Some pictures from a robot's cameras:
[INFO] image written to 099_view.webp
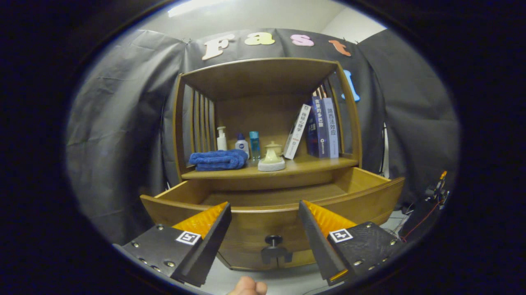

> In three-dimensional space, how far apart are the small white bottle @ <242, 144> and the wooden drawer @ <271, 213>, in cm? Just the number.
50.1
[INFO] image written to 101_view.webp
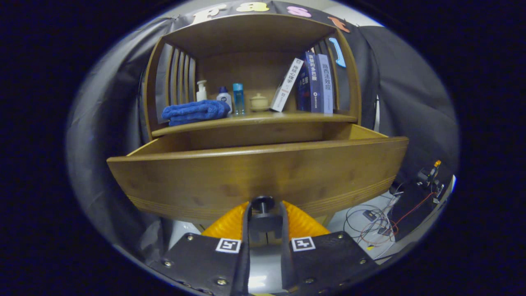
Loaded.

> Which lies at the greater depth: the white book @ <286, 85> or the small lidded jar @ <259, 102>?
small lidded jar
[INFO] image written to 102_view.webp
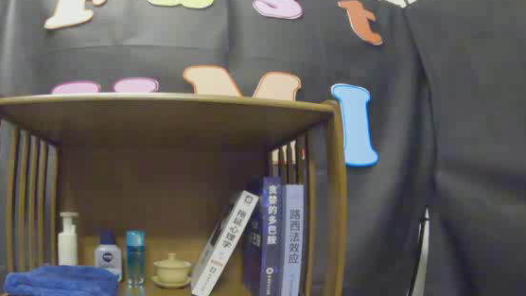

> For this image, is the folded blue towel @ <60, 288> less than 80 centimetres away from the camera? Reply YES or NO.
YES
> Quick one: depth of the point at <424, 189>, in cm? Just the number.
101.3
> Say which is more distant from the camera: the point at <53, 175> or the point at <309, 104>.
point at <53, 175>
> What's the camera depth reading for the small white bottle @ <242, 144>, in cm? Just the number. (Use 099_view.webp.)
62.1
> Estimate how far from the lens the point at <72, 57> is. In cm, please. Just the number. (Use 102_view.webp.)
78.4
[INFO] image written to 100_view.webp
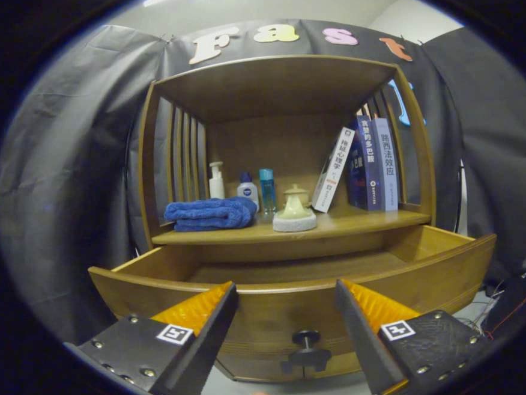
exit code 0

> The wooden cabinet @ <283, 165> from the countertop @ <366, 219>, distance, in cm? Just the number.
39.3
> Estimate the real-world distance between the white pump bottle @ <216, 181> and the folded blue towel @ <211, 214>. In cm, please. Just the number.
25.1
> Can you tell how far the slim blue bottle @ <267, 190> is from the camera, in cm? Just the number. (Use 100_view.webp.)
57.5
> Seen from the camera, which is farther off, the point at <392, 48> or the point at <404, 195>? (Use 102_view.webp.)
point at <392, 48>
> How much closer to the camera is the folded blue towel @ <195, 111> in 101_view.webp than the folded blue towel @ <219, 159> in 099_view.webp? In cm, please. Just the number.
9.5
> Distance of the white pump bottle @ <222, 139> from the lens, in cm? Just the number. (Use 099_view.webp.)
60.7
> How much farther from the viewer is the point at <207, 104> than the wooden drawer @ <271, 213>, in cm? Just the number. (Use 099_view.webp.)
42.1
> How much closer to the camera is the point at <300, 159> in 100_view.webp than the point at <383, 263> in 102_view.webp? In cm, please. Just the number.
26.9
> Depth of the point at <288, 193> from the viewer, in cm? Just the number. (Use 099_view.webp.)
43.5
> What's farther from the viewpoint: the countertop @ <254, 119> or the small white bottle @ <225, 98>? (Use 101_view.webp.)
small white bottle
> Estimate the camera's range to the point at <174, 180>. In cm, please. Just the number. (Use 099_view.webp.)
69.1
